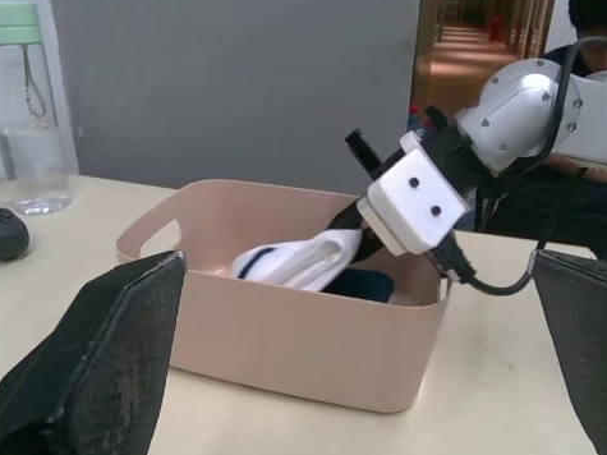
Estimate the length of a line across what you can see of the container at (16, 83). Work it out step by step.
Physical span ~ 26.1 cm
Endpoints: (0, 2), (42, 212)
Span in pixels = sqrt((42 - 0)**2 + (212 - 2)**2) = 214 px
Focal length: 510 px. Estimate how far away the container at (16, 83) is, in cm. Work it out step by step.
Distance from the camera = focal length * physical span / span in pixels = 510 * 26.1 / 214 = 62.2 cm
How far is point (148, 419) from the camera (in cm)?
8.1
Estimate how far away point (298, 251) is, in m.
0.357
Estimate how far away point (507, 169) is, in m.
0.319
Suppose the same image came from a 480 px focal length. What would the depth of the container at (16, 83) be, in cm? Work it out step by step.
Distance from the camera = focal length * physical span / span in pixels = 480 * 26.1 / 214 = 58.5 cm
